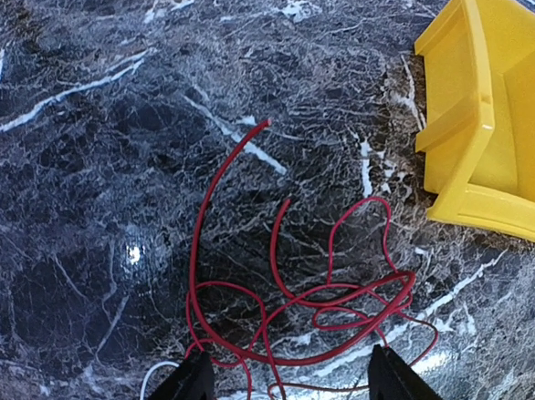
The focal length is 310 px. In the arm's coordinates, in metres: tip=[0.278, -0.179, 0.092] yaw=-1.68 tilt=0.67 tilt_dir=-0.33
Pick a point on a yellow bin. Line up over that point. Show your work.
Yellow bin: pixel (502, 140)
Spot straight below the gripper: (268, 328)
Gap right in the picture ≈ 0.200 m
Gap up in the picture ≈ 0.131 m
Picture right, in the arm's axes = (cos(yaw), sin(yaw)) = (cos(-1.68), sin(-1.68)) = (-0.109, -0.994)
Picture up, in the arm's axes = (-sin(yaw), cos(yaw)) = (0.994, -0.109)
Move = gap right × picture right + gap up × picture up = 0.200 × (-0.109, -0.994) + 0.131 × (0.994, -0.109) = (0.108, -0.213) m
Target = tip + move = (0.278, -0.179) + (0.108, -0.213) = (0.386, -0.392) m
Length of the move = √(0.108² + (-0.213)²) = 0.239 m
Lined up before the move (within 0.02 m)? 0.239 ≥ 0.02, so no
